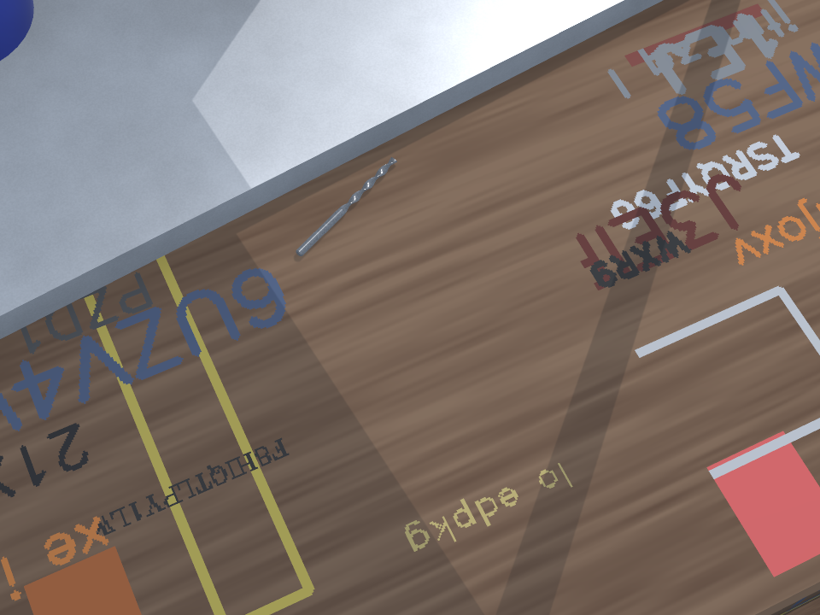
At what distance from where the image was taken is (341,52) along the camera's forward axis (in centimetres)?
48.3

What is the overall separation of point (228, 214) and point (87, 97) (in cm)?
7.0

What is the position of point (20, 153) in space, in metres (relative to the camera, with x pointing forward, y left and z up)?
(0.460, 0.141, 0.056)

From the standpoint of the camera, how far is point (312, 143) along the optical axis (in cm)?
46.4

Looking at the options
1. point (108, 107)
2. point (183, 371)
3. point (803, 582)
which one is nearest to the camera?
point (803, 582)

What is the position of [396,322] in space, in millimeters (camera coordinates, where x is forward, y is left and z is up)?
(447, 5, -5)

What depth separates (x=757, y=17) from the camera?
1.679 ft

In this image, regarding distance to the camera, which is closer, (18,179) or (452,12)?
(18,179)

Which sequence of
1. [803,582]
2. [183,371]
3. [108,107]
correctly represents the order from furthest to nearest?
[108,107] → [183,371] → [803,582]

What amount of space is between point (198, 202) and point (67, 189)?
47mm

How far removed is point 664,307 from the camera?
0.452 metres

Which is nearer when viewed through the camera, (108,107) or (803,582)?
(803,582)

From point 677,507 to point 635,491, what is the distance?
0.048ft

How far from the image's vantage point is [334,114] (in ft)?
1.542

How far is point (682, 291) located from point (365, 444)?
126mm

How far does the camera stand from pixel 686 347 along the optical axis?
445mm

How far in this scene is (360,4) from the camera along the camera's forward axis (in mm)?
493

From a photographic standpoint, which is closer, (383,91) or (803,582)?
(803,582)

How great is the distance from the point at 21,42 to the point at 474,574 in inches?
10.27

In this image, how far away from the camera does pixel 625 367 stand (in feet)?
1.447

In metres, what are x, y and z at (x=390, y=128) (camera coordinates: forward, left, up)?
(0.476, 0.007, 0.067)

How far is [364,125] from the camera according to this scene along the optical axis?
1.535ft

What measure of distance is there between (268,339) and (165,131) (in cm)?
8.8
